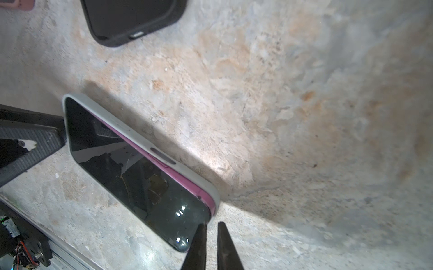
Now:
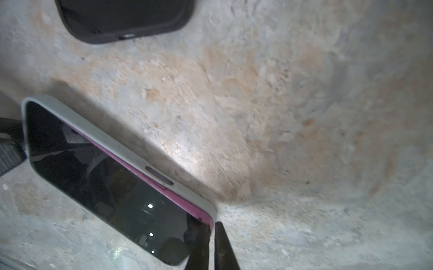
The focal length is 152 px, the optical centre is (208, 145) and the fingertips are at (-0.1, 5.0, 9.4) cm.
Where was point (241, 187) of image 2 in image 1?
[242, 172]
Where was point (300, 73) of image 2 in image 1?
[293, 43]
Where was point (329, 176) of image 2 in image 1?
[341, 157]
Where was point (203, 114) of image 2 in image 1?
[201, 98]
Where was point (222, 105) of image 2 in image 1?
[217, 88]
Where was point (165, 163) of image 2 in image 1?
[171, 149]
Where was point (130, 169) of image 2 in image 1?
[137, 149]
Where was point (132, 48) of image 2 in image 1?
[140, 46]
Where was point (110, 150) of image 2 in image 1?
[121, 133]
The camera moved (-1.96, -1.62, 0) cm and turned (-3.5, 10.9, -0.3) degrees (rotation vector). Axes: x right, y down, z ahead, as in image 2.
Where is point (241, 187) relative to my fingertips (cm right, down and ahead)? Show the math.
In image 1: (242, 172)
Lens distortion: small
With the camera's turn undone = (242, 172) rotated by (3.5, -10.9, 0.3) degrees = (212, 162)
Parallax in x = 212 - 241 = -29 px
Pixels from centre = 212 - 208 = 4 px
Depth = (focal length · move right - pixels from centre · move ahead) / parallax = (152 · (-1.96) - 4 · 0) / (-29) = (-297.92 - 0) / (-29) = -297.92 / (-29) = 10.3 cm
Right of the camera ≈ 2.2 cm
Down from the camera ≈ 2.7 cm
Offset = (right, down, depth) - fingertips = (2.2, 2.7, 10.3) - (-0.1, 5.0, 9.4) = (2.3, -2.3, 0.9) cm
Between the fingers? no
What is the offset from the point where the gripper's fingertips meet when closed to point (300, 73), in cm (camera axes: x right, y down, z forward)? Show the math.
In image 1: (293, 43)
Lens distortion: small
With the camera's turn undone = (293, 43) rotated by (3.5, -10.9, 0.3) degrees = (261, 39)
Parallax in x = 261 - 300 = -39 px
Pixels from centre = 261 - 208 = 53 px
Depth = (focal length · move right - pixels from centre · move ahead) / parallax = (152 · (-1.96) - 53 · 0) / (-39) = (-297.92 - 0) / (-39) = -297.92 / (-39) = 7.6 cm
Right of the camera ≈ 4.6 cm
Down from the camera ≈ -3.4 cm
Offset = (right, down, depth) - fingertips = (4.6, -3.4, 7.6) - (-0.1, 5.0, 9.4) = (4.7, -8.4, -1.8) cm
Between the fingers? no
